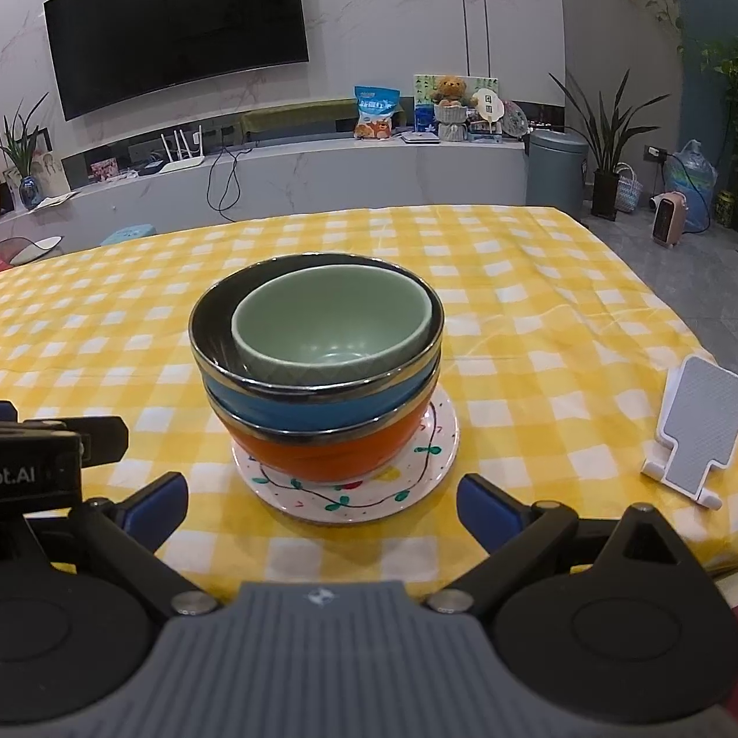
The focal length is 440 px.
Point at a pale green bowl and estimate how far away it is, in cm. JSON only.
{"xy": [335, 323], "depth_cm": 21.5}
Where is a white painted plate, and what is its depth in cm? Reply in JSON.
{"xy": [416, 470], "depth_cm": 24.4}
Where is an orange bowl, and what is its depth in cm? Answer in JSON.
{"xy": [348, 460], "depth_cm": 19.0}
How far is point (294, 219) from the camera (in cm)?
64.5
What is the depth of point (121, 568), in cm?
6.4
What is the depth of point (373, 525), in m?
0.236
